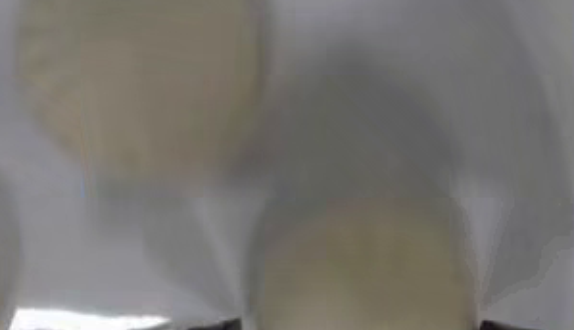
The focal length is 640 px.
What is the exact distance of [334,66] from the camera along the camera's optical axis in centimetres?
24.2

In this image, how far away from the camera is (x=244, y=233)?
0.244m

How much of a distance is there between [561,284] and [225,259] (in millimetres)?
135

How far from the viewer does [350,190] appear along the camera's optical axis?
24.5cm

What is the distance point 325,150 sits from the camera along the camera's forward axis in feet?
0.801

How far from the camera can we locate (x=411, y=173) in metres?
0.246

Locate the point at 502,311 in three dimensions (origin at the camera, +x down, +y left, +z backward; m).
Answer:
(0.059, -0.086, -0.247)

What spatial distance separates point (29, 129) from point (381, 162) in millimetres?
129

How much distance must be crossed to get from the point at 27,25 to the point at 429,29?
14.5cm

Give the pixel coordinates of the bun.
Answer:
(365, 300)

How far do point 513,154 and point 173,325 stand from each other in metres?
0.146

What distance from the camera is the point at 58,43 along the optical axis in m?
0.235

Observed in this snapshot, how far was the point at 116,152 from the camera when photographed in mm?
239

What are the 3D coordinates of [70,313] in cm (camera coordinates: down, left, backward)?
(5.5, 8.0, -24.0)

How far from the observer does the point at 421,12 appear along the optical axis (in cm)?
23.7
